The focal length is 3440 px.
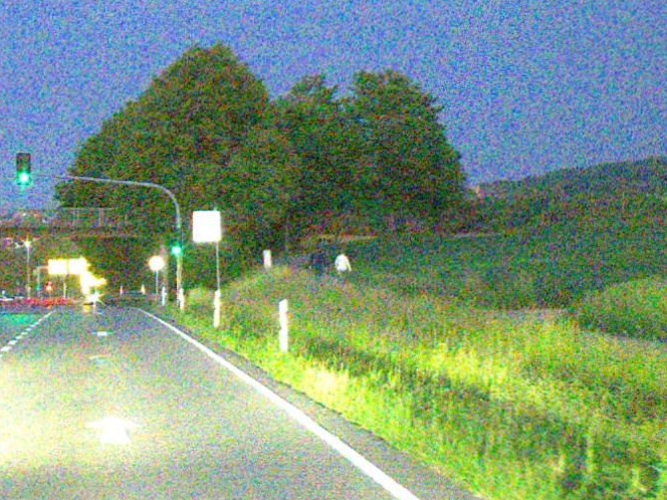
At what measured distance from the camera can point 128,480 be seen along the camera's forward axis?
2321 cm

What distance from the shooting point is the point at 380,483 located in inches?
910

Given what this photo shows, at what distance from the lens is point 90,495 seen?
21469 mm

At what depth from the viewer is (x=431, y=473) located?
24165mm

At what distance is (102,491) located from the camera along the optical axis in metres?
22.2
